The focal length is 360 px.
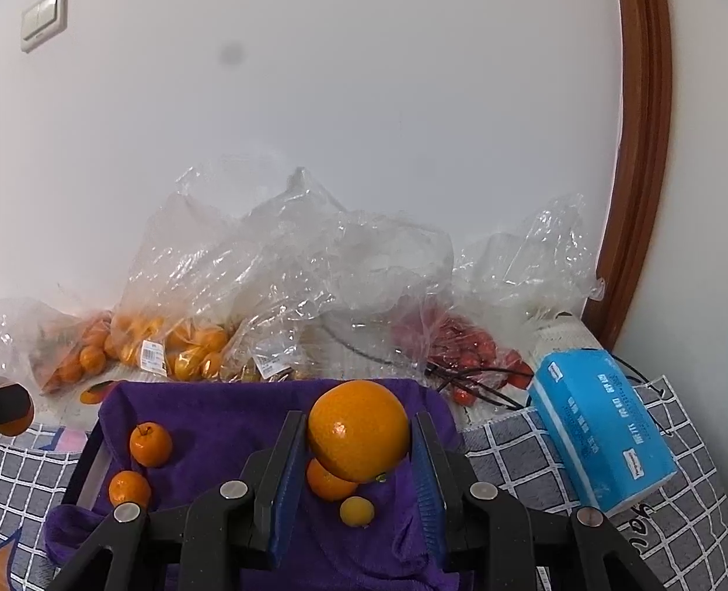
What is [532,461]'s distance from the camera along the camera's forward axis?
26.6 cm

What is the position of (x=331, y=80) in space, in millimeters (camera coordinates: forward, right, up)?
(346, -35, 238)

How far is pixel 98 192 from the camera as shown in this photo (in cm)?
36.8

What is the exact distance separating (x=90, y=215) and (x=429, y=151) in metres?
0.451

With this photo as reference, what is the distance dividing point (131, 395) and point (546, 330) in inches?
20.20

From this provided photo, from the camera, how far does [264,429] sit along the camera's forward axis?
31.4cm

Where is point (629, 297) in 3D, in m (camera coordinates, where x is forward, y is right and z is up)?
(0.450, 0.411, 0.009)

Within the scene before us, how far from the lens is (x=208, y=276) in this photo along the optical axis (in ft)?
1.256

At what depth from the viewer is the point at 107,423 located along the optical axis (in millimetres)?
282

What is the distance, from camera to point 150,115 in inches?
13.16

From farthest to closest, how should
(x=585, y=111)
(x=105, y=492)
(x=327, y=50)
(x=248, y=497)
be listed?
(x=585, y=111), (x=327, y=50), (x=105, y=492), (x=248, y=497)

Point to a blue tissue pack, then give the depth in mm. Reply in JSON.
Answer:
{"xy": [602, 434], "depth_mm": 224}

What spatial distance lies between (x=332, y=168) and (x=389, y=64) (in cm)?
14.1

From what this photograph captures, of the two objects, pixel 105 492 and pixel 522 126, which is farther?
pixel 522 126

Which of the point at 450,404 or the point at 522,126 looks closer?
the point at 450,404

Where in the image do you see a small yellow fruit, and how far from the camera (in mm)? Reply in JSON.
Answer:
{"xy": [357, 511], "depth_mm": 231}

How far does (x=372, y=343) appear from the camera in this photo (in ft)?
1.123

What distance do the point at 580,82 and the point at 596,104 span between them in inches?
1.57

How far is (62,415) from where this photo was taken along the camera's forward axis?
0.318m
